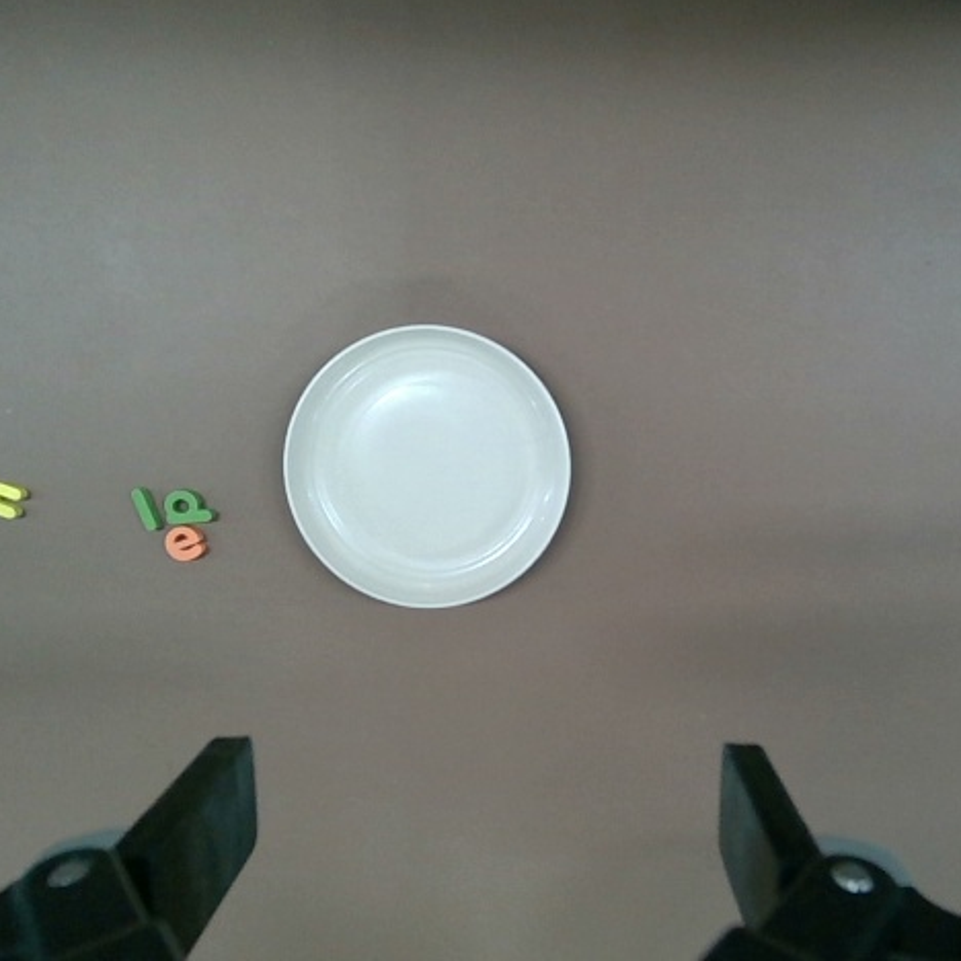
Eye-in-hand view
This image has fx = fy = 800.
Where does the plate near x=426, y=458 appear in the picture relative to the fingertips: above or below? In the picture, the plate near x=426, y=458 is above the fingertips.
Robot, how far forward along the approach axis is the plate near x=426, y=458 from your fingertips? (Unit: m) The forward distance from the fingertips along the tool axis to the plate near x=426, y=458 is 0.415 m.
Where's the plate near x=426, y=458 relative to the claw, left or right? Compared with the jaws, the plate near x=426, y=458 is off to the left.
